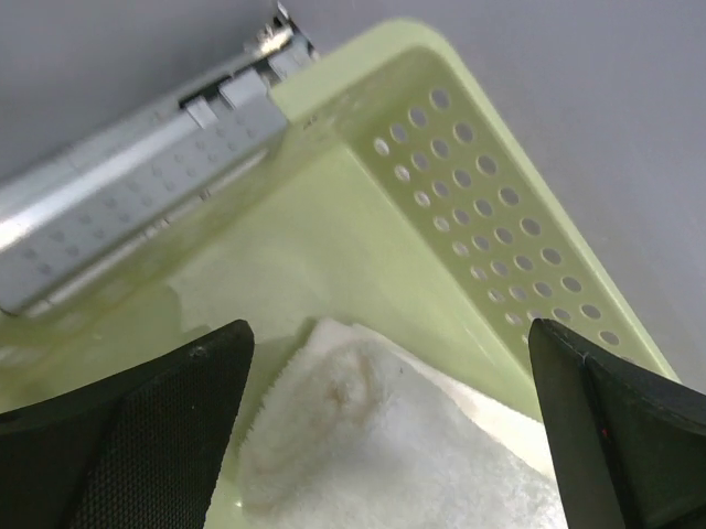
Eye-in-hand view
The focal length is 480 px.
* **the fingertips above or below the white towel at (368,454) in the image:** above
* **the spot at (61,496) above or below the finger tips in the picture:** below
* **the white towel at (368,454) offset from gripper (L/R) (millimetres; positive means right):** -12
